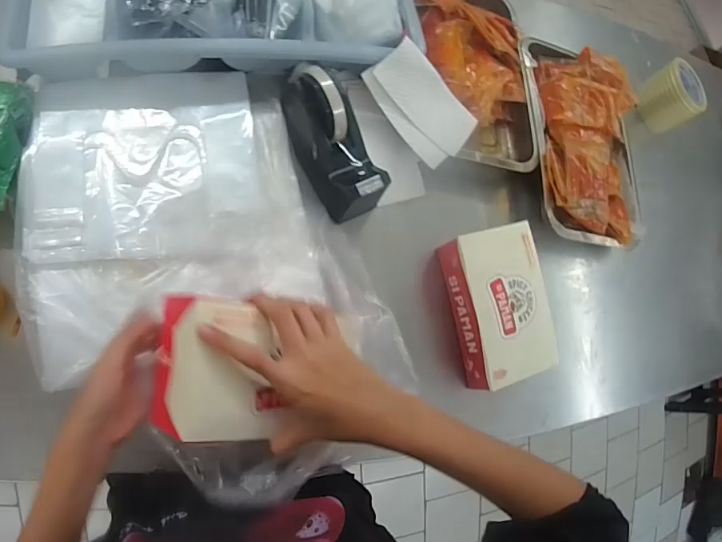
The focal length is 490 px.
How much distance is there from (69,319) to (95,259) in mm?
70

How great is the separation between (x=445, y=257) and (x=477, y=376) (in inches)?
5.65

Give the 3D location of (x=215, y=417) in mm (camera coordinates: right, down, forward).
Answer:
(-103, 109, 340)

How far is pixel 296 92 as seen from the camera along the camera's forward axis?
511mm

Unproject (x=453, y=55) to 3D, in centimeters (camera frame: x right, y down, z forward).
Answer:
(13.3, -26.6, 58.0)

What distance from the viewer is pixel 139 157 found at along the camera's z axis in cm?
48.4

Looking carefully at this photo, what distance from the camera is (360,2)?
0.56 meters

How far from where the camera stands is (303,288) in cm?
51.7

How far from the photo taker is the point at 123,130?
481 mm

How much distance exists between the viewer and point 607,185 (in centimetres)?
64.4

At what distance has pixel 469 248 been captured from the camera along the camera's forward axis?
0.55 meters

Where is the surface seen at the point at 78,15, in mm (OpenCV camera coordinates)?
(-334, -331, 485)

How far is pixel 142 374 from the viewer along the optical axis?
14.31 inches

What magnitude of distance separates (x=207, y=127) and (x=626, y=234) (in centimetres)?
59.3

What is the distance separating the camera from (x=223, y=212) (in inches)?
19.74
